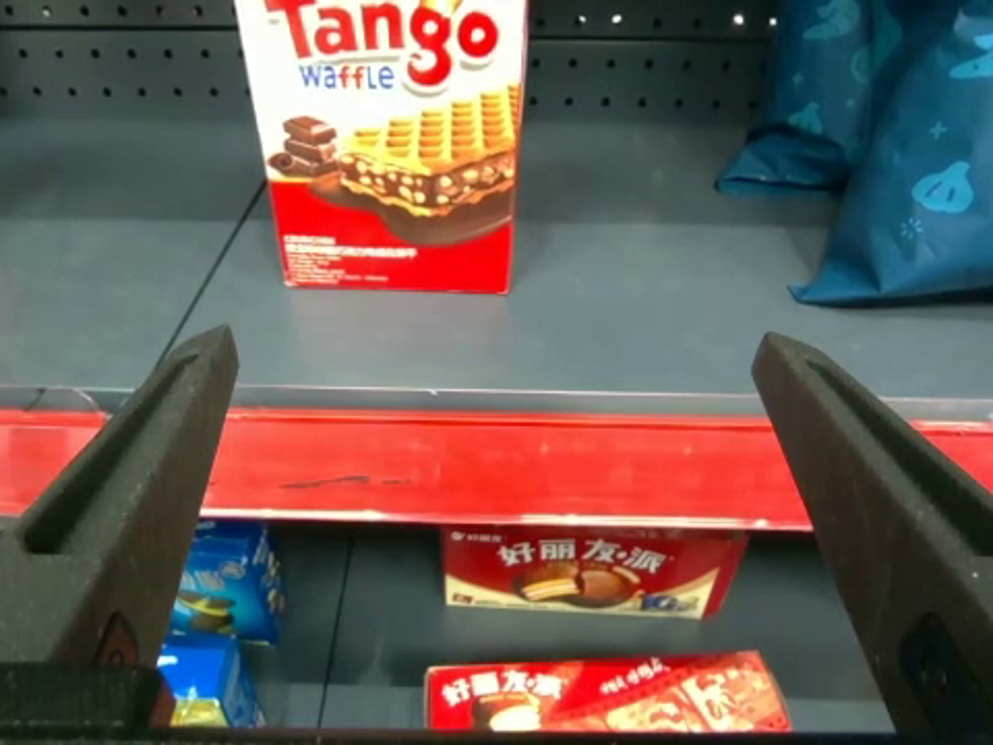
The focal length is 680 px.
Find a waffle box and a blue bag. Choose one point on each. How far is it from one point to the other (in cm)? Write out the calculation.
Waffle box: pixel (394, 116), depth ≈ 26.5 cm
Blue bag: pixel (977, 218), depth ≈ 26.3 cm
Gap in the image plane ≈ 23.2 cm
Depth gap = 26.5 − 26.3 = 0.2 cm
Distance = √(gap in the image plane² + depth gap²) = √(23.2² + 0.2²) = 23.2 cm
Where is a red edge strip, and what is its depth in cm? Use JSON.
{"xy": [402, 466], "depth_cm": 26.6}
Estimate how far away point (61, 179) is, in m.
0.411
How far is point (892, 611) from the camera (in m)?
0.086
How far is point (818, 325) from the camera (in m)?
0.287
